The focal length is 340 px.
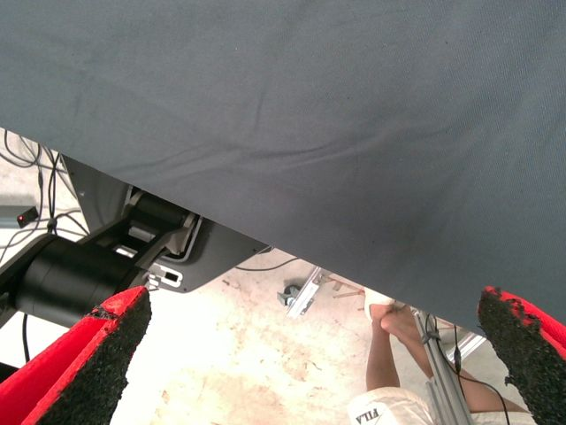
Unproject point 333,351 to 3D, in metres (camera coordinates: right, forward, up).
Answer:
(0.235, 1.746, -0.743)

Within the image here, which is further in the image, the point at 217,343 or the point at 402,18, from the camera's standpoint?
the point at 217,343

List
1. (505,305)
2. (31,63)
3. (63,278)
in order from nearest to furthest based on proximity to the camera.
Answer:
(505,305)
(31,63)
(63,278)

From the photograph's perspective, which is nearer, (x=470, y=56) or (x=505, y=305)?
(x=505, y=305)

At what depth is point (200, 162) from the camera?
0.241m

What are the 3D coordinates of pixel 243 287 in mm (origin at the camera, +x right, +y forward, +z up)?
(-210, 1593, -372)

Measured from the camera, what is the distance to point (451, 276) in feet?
0.893

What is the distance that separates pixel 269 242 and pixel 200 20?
159 millimetres

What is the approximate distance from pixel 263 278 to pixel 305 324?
1.107ft

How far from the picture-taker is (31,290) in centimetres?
46.9

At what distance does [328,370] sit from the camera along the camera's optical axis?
1.783 m

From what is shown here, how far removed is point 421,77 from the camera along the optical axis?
20.6 cm

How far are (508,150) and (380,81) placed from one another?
0.320 ft

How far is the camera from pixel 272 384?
1795mm

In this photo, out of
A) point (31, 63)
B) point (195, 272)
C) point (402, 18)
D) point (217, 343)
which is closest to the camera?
point (402, 18)

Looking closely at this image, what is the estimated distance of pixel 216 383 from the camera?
1.773 m

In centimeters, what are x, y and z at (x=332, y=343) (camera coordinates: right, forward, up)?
(22.3, 172.8, -69.0)

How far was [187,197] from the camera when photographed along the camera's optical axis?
25.3 centimetres

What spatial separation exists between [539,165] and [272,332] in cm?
161.9

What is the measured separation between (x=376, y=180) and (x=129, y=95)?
17.6 centimetres

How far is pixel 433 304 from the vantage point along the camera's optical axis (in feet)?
0.944

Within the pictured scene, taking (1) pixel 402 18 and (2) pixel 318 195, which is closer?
(1) pixel 402 18
